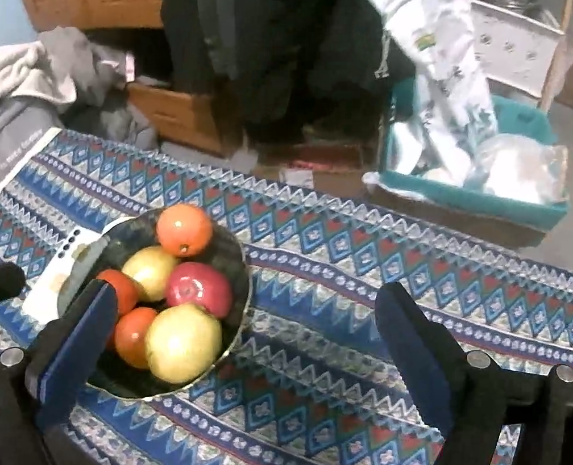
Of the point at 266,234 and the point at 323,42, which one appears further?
the point at 323,42

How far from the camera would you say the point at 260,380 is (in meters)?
0.333

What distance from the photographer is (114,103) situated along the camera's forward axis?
2.997 ft

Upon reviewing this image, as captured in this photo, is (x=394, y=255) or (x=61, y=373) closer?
(x=61, y=373)

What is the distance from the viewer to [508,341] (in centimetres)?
35.7

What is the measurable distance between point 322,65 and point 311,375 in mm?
554

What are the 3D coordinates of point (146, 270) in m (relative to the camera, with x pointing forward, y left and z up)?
(0.374, 0.156, -0.046)

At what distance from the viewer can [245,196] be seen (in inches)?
18.81

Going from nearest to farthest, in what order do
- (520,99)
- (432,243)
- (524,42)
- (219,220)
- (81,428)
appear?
(81,428) < (432,243) < (219,220) < (524,42) < (520,99)

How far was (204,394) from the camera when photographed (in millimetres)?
329

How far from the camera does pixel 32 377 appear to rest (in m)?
0.063

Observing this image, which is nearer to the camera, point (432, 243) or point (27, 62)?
point (432, 243)

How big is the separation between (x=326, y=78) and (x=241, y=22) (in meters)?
0.209

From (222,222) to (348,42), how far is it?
401 mm

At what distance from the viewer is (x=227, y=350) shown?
31.5cm

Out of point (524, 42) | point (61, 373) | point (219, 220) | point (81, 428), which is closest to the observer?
point (61, 373)

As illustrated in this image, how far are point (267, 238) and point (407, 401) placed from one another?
0.262 meters

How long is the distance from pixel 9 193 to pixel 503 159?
87.7 cm

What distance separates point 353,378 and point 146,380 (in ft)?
0.712

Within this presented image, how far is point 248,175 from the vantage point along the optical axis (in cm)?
49.2

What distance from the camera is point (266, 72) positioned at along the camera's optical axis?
0.569 meters

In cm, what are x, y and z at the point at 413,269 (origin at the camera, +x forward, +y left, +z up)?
(40.9, -15.5, -4.7)

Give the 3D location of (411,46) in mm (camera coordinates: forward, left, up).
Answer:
(446, -194, 269)
